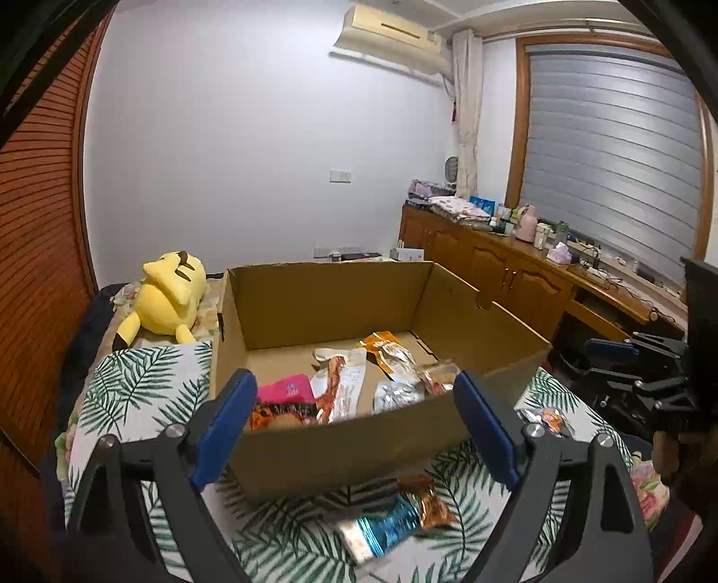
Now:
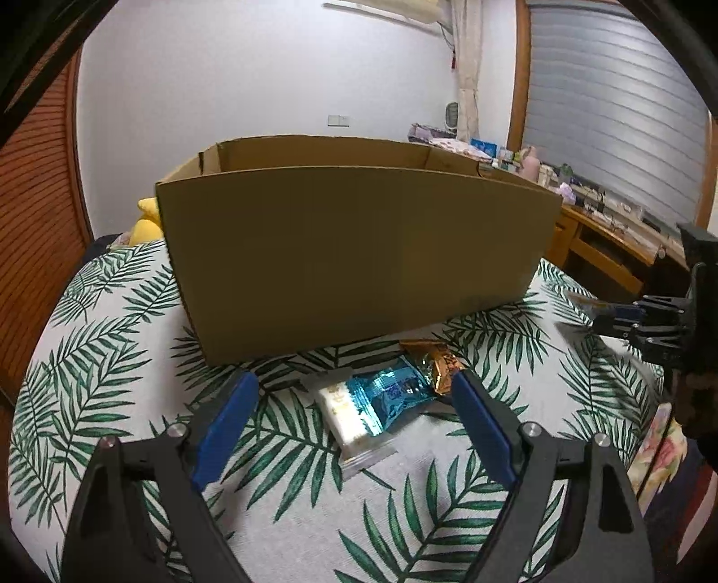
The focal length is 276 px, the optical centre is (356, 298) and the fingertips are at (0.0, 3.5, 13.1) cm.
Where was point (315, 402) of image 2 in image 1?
[335, 531]
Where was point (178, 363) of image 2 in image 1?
[223, 497]
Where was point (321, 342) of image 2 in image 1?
[338, 486]
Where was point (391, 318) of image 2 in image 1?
[391, 460]
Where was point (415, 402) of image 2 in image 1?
[407, 532]
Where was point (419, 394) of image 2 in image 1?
[409, 528]
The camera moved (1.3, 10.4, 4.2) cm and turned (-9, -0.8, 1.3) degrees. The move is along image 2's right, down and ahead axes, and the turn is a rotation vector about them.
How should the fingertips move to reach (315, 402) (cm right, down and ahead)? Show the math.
Same point in image 1: (335, 531)
Lens distortion: too large to triangulate
Estimated depth ~ 15.4 cm
Right of the camera ~ -2.5 cm
Down from the camera ~ 6.2 cm
From the fingertips = (right, down, depth) - fingertips = (-2.5, 6.2, 15.4) - (0.0, 3.5, 13.1) = (-2.5, 2.7, 2.3) cm
Is that point where the fingertips would close? no
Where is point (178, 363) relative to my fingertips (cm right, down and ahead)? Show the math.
Same point in image 1: (223, 497)
Lens distortion: too large to triangulate
Estimated depth ~ 16.1 cm
Right of the camera ~ -12.6 cm
Down from the camera ~ 4.6 cm
From the fingertips = (right, down, depth) - fingertips = (-12.6, 4.6, 16.1) - (0.0, 3.5, 13.1) = (-12.6, 1.1, 3.0) cm
Is that point where the fingertips would close? no
